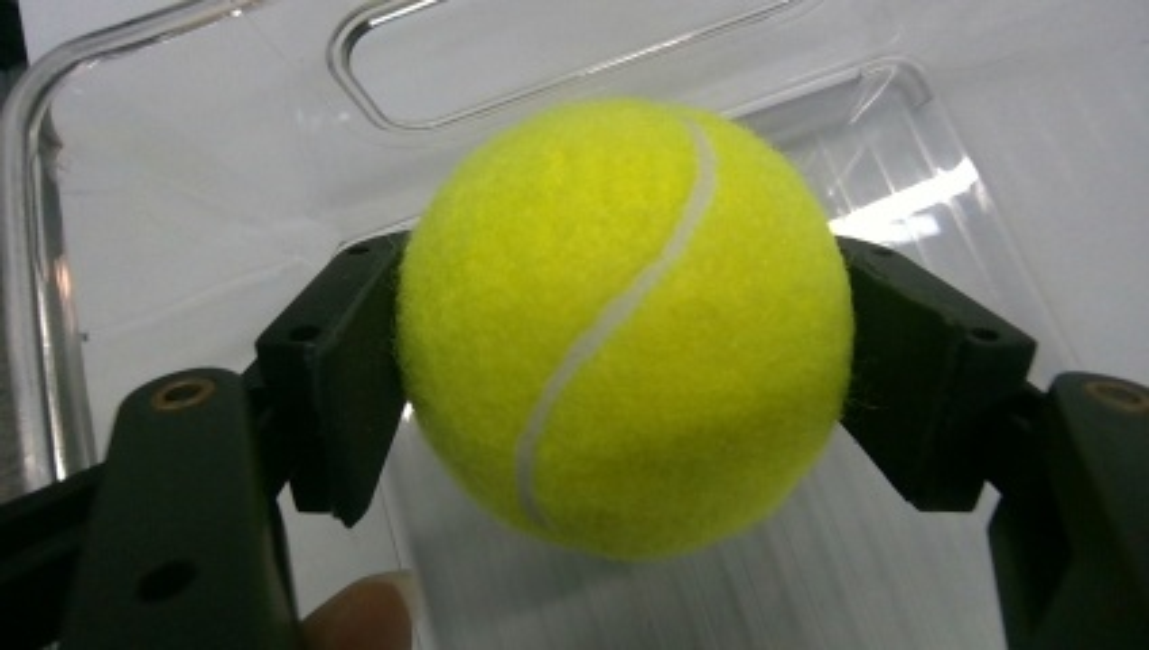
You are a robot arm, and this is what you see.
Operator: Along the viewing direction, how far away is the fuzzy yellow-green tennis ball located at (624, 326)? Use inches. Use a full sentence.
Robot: Looking through the camera, the fuzzy yellow-green tennis ball located at (624, 326) is about 2.9in away.
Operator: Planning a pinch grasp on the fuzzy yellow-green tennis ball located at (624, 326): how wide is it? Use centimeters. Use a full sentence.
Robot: The fuzzy yellow-green tennis ball located at (624, 326) measures 6.8cm across.
